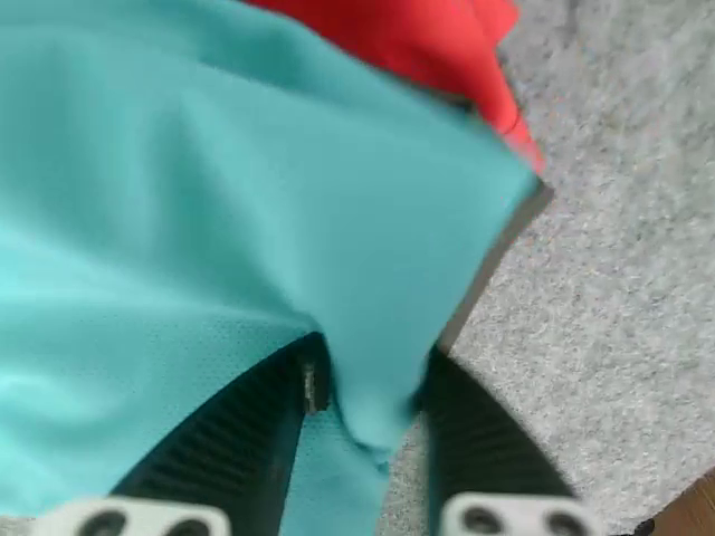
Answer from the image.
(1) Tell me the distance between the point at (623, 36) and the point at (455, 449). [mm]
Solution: My estimate is 113 millimetres.
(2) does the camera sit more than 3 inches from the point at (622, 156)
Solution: Yes
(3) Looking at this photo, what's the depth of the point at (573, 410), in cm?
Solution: About 19.9 centimetres.
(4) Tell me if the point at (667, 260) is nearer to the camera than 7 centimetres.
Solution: No
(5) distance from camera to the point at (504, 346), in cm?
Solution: I'd say 18.3 centimetres.
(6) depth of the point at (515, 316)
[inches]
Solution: Around 6.9 inches.
